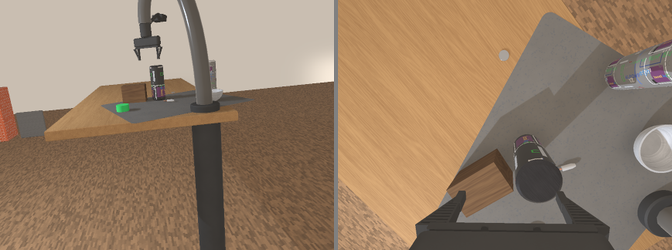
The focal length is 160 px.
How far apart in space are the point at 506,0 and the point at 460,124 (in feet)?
0.75

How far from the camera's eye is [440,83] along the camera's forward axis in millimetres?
295

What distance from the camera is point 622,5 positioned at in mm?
921

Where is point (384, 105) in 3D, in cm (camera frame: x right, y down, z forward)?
(-22.9, -3.6, 30.5)

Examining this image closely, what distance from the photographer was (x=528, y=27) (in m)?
0.28

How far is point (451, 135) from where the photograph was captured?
311 millimetres

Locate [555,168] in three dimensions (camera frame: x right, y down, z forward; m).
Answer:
(0.055, 0.048, 0.176)

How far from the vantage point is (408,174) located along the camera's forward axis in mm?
327

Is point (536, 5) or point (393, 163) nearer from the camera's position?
point (536, 5)

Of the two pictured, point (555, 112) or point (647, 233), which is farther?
point (647, 233)

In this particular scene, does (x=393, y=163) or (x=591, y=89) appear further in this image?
(x=393, y=163)

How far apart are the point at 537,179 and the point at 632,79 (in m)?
0.19

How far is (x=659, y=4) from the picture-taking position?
36.00 inches

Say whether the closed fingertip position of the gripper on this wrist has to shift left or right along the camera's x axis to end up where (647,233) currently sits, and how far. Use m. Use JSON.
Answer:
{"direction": "right", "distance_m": 0.289}

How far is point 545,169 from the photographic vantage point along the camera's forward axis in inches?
6.89

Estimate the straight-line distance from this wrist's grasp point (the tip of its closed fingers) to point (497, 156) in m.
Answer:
0.13

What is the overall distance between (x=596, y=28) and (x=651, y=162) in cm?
94.7

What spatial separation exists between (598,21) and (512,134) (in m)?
1.03

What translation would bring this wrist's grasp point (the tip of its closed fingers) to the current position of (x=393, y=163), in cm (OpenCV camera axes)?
(-23.0, 1.0, 16.8)

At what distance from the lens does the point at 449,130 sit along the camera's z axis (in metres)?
0.31

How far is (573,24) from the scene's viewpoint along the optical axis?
0.27 m

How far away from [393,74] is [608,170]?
44.5 cm

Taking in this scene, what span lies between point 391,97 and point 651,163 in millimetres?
494

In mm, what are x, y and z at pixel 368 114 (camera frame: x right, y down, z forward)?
(-260, -20, 309)
